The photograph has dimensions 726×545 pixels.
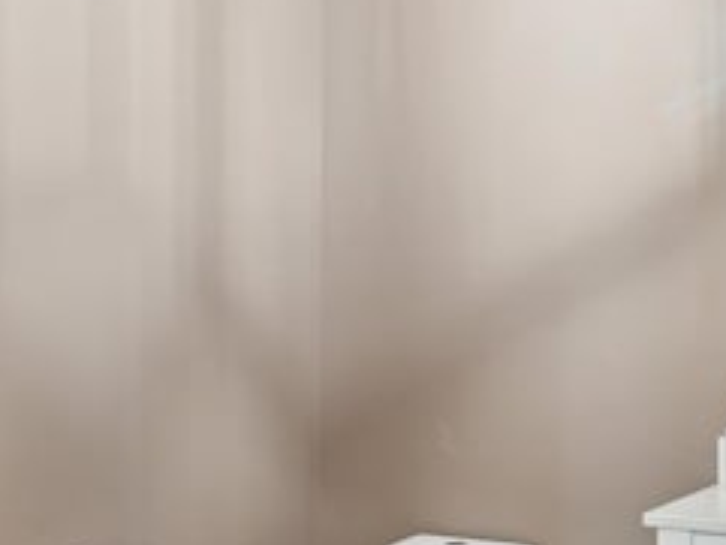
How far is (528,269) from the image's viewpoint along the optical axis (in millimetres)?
2117

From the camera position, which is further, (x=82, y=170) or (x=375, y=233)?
(x=375, y=233)

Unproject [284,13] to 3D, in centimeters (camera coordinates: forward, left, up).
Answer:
(253, 22, 73)

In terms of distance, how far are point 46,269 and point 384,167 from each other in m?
1.01

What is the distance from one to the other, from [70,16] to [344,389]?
1.19m

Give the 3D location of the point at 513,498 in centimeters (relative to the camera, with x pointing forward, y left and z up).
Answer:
(206, -39, -59)

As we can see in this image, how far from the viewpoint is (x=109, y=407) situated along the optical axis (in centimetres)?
192

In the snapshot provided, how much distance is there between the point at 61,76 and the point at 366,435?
3.95ft

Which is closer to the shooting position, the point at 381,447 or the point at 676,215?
the point at 676,215

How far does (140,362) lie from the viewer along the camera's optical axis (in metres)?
2.00

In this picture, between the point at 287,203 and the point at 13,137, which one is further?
the point at 287,203

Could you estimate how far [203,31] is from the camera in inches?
89.3

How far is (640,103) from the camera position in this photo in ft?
6.57

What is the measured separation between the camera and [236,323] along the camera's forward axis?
226 cm

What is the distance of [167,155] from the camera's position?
2139 millimetres

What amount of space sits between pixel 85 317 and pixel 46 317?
0.32 feet

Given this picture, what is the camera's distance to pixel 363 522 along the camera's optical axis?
2.33 m

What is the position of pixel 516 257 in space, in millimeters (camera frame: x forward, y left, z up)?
(2143, -405, 28)

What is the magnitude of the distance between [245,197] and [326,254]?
13.0 inches

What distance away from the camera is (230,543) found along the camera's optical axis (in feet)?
7.08

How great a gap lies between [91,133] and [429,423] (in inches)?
43.8
